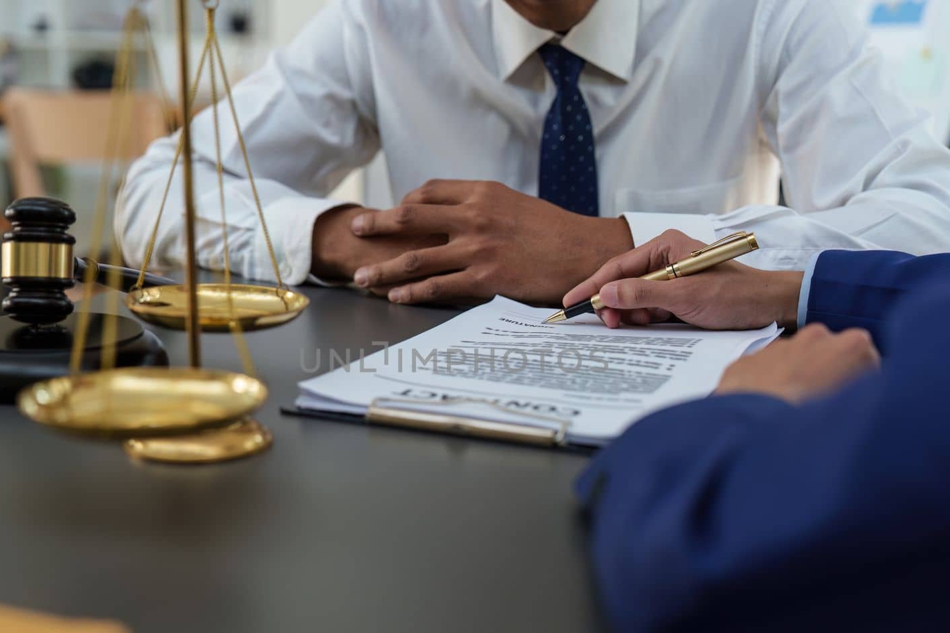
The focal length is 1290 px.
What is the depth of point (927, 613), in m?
0.54
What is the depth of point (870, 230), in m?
1.13
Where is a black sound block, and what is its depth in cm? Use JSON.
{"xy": [31, 354], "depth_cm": 77.7}
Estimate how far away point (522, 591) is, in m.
0.59
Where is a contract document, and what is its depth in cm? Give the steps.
Position in the image: (535, 374)
Opposite edges: (299, 387), (780, 331)
Span in pixels = √((780 - 299)² + (387 - 331)²) = 484 px
Actual span ≈ 31.0 cm
Depth = focal length · actual span / span in pixels = 1290 · 31.0 / 484 = 82.6 cm
